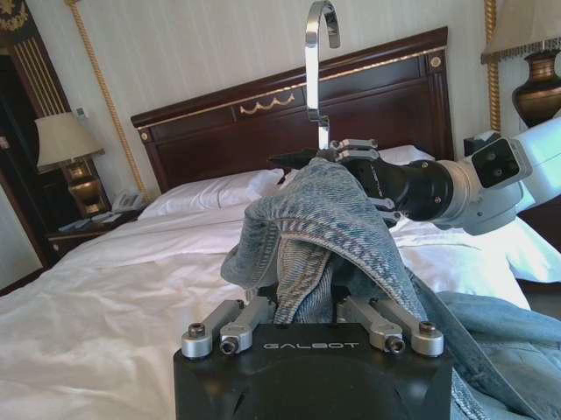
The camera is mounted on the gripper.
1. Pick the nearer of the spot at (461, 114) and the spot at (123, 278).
the spot at (123, 278)
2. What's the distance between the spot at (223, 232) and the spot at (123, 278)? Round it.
around 0.4 metres
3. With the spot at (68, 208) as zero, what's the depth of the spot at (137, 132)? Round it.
around -1.1 metres
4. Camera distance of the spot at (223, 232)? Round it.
around 1.3 metres
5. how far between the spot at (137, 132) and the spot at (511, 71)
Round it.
around 2.3 metres
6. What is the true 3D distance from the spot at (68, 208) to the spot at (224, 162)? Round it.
around 2.2 metres
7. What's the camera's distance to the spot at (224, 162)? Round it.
around 2.3 metres
